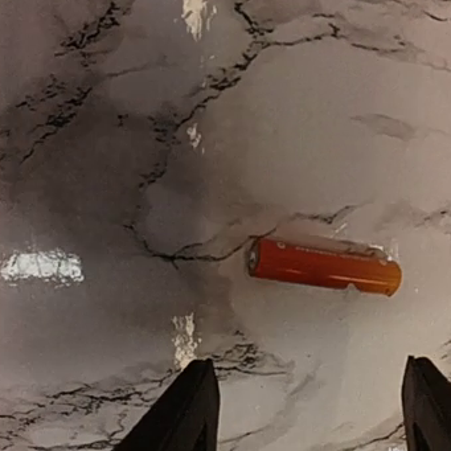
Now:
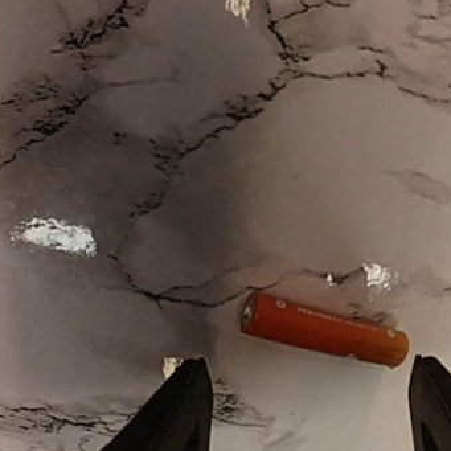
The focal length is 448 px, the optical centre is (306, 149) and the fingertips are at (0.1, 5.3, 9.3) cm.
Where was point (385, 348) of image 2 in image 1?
[380, 279]
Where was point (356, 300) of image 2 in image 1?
[347, 237]
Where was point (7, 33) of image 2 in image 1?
[13, 45]
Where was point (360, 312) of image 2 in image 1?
[352, 248]
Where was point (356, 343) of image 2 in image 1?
[354, 276]
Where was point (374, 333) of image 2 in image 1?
[369, 264]
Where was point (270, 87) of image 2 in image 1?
[244, 59]
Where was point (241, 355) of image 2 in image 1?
[253, 301]
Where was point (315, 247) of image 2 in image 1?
[303, 193]
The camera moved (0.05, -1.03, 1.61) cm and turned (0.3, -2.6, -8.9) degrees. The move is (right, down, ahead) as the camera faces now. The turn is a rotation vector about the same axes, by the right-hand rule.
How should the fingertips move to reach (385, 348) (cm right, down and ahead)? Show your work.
In image 1: (380, 279)
Lens distortion: too large to triangulate
Estimated depth ≈ 10.2 cm
Right of the camera ≈ 2.0 cm
Down from the camera ≈ 4.9 cm
Offset = (right, down, depth) - fingertips = (2.0, 4.9, 10.2) - (0.1, 5.3, 9.3) = (1.9, -0.4, 0.9) cm
Would closing now pinch that exact spot? maybe
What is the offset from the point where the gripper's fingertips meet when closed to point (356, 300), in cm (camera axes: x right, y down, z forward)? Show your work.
In image 1: (347, 237)
Lens distortion: too large to triangulate
Estimated depth ≈ 10.7 cm
Right of the camera ≈ 1.3 cm
Down from the camera ≈ 3.8 cm
Offset = (right, down, depth) - fingertips = (1.3, 3.8, 10.7) - (0.1, 5.3, 9.3) = (1.2, -1.5, 1.4) cm
Would closing now pinch that exact spot? no
